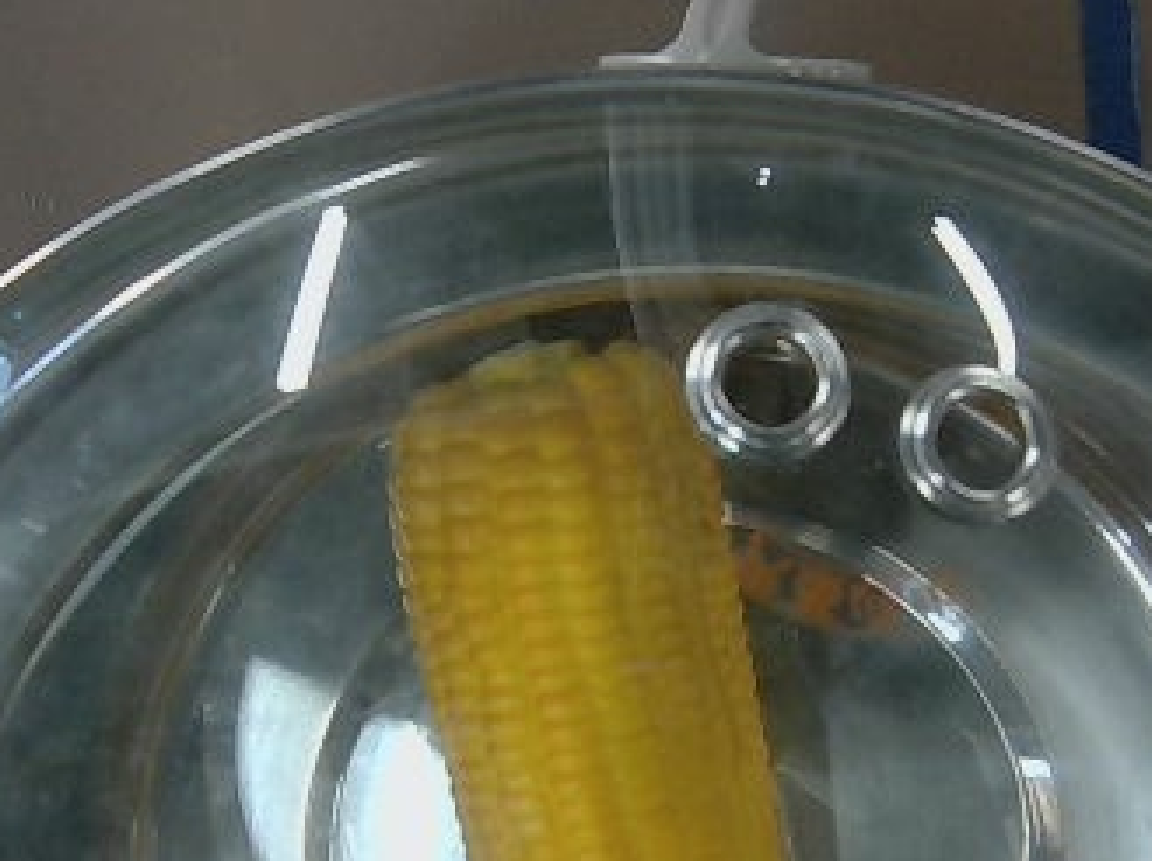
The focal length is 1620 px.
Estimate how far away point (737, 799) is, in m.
0.241
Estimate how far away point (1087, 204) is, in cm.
18.7
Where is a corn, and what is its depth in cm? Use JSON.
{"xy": [568, 575], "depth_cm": 22.9}
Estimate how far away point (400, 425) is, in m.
0.230
